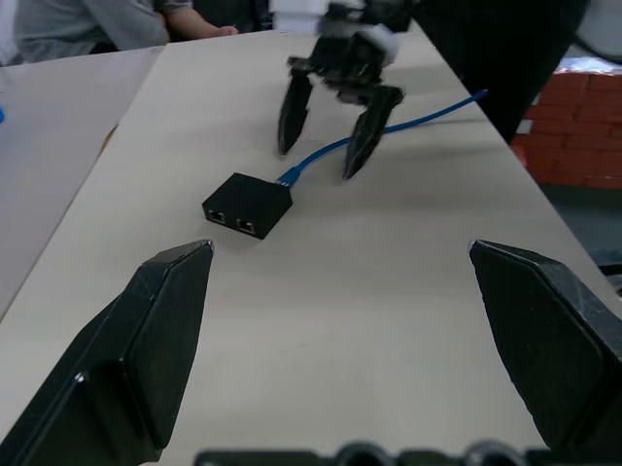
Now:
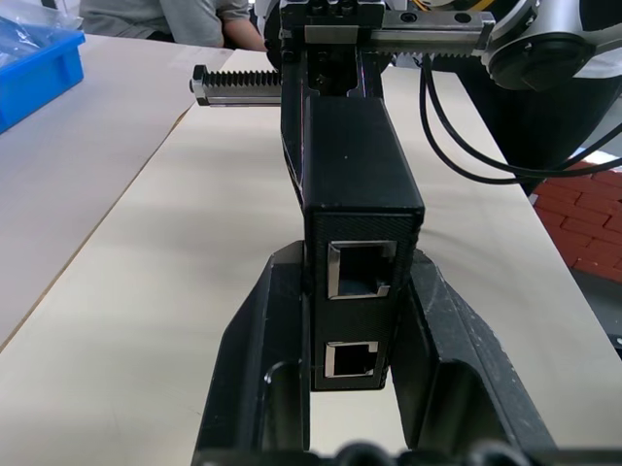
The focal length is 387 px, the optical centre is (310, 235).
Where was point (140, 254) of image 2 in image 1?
[70, 307]
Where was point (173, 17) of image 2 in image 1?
[109, 25]
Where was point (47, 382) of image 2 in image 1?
out of view
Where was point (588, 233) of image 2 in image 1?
[593, 147]
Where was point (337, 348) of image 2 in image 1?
moved
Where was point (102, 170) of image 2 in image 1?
[27, 216]
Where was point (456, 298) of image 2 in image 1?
on the gripper
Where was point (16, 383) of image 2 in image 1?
out of view
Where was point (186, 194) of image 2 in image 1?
[118, 223]
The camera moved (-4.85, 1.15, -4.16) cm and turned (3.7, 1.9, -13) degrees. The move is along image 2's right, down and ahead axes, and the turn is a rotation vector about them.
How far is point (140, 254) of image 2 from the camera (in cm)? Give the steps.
Match in image 1: (70, 307)
Lens distortion: small
Corrected for the turn = (70, 307) rotated by (-3.7, -1.9, 13) degrees = (36, 275)
Parallax in x = 36 - 140 = -104 px
Pixels from centre = 36 - 310 = -274 px
Depth = (focal length * move right - pixels from centre * move ahead) / parallax = (387 * (-4.85) - (-274) * (-4.16)) / (-104) = (-1876.95 - 1139.84) / (-104) = -3016.79 / (-104) = 29.0 cm
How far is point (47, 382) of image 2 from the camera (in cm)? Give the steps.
Match in image 1: out of view, so can't triangulate
Depth ≈ 21.0 cm
